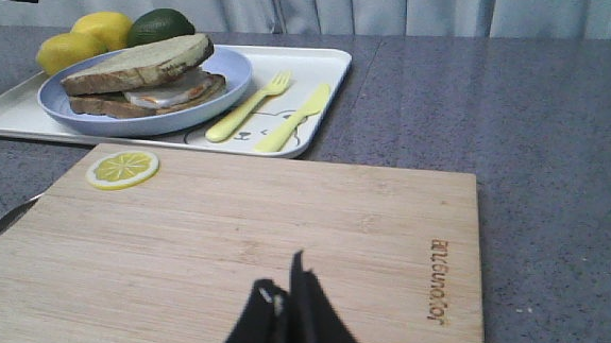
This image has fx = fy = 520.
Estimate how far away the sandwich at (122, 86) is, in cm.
52.8
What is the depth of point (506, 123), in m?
0.497
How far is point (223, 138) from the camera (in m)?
0.498
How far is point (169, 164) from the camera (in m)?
0.442
